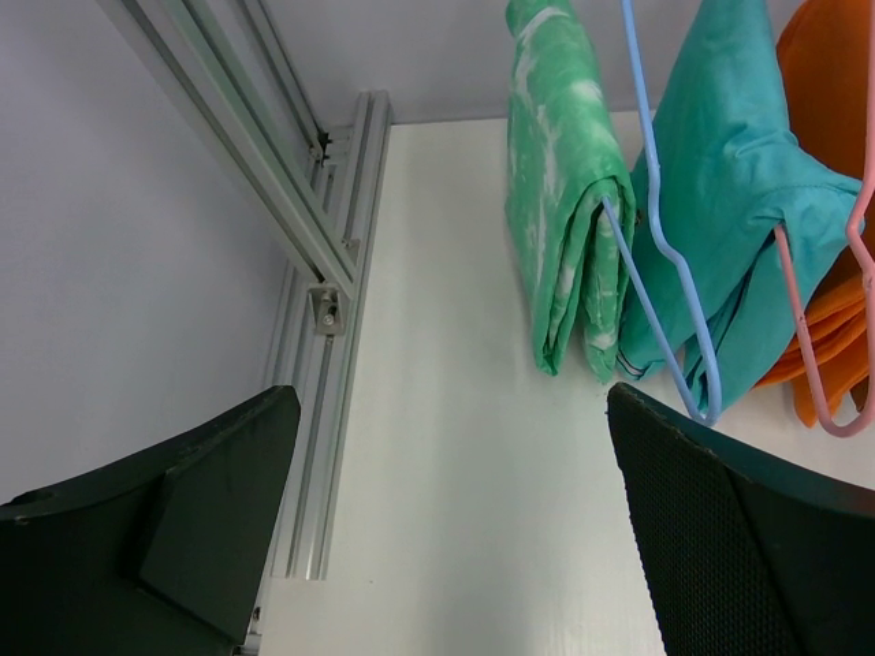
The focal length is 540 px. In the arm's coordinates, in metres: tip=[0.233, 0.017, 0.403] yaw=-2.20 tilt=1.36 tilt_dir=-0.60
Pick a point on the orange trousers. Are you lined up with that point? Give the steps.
Orange trousers: pixel (825, 40)
Going straight down, the gripper lands at: (506, 545)
Error right in the picture ≈ 0.249 m
Error up in the picture ≈ 0.301 m
Picture right, in the arm's axes = (cos(yaw), sin(yaw)) = (cos(-2.20), sin(-2.20)) = (-0.589, -0.808)
Picture up, in the arm's axes = (-sin(yaw), cos(yaw)) = (0.808, -0.589)
Move = error right × picture right + error up × picture up = 0.249 × (-0.589, -0.808) + 0.301 × (0.808, -0.589) = (0.097, -0.378) m
Target = tip + move = (0.233, 0.017) + (0.097, -0.378) = (0.330, -0.361) m
Distance to move = √(0.097² + (-0.378)²) = 0.390 m
Lined up (within 0.02 m)? 0.390 ≥ 0.02, so no
